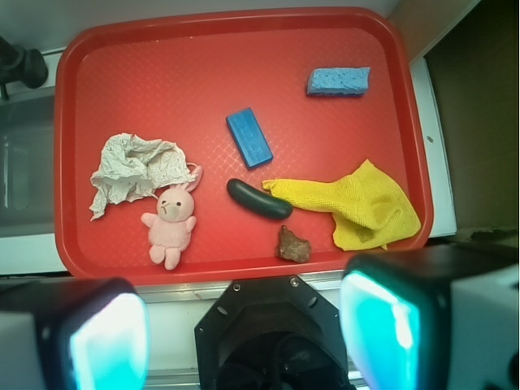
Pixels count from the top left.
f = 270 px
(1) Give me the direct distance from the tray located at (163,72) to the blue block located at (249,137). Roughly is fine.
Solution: 0.13 meters
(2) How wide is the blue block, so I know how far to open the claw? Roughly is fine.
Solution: 0.03 meters
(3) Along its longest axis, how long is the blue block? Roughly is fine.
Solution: 0.06 meters
